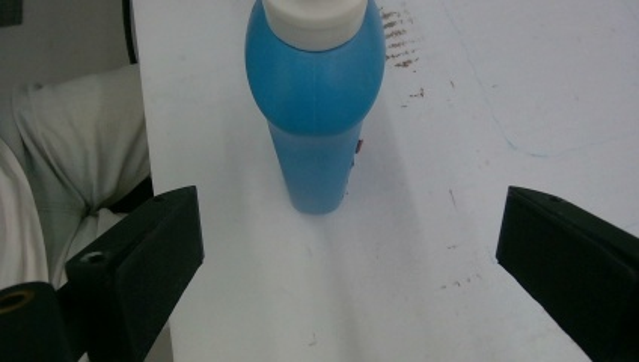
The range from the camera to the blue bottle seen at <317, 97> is 4.3 inches.
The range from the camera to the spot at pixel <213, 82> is 11.7 inches.
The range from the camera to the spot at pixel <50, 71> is 41.7 inches.
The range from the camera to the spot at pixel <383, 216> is 10.4 inches.
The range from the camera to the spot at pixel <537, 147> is 11.1 inches.
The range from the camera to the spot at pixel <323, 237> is 10.2 inches.
